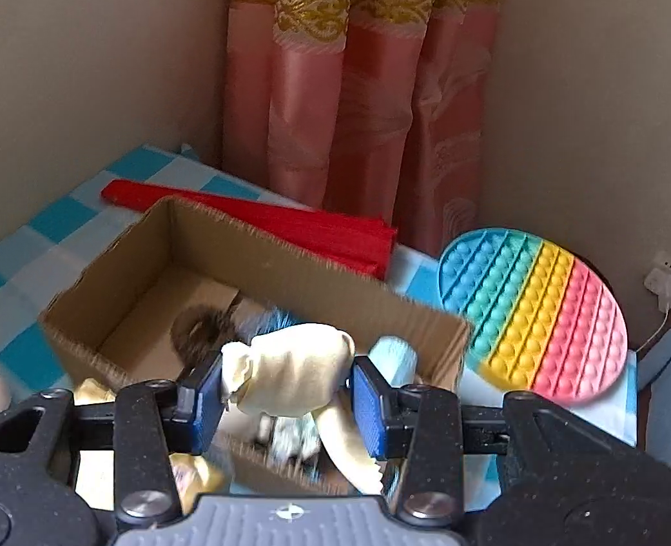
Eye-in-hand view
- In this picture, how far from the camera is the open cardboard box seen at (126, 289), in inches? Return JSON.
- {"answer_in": 12.3}
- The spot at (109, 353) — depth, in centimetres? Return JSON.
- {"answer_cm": 29.9}
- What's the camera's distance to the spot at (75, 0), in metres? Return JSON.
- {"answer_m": 0.322}
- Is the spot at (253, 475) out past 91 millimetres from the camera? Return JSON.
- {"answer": true}
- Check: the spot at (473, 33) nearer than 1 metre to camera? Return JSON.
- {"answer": true}
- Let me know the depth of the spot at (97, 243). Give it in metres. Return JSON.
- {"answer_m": 0.381}
